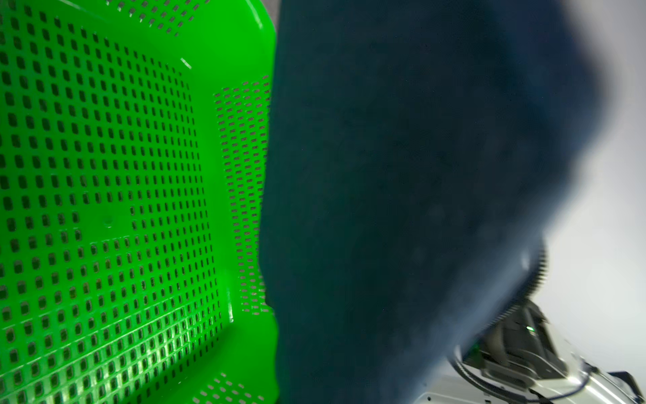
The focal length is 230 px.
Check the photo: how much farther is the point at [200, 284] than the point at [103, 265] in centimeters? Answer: 7.3 centimetres.
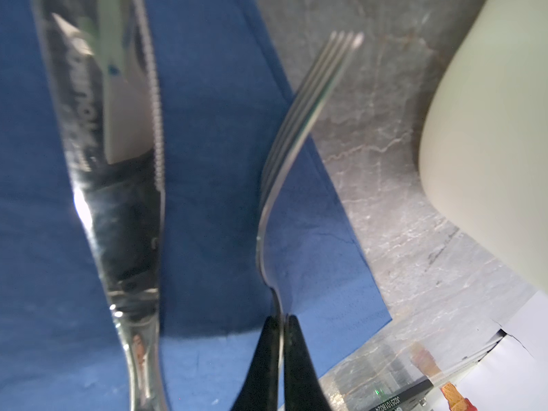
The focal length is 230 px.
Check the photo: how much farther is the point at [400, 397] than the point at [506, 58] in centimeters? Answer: 26.3 centimetres.
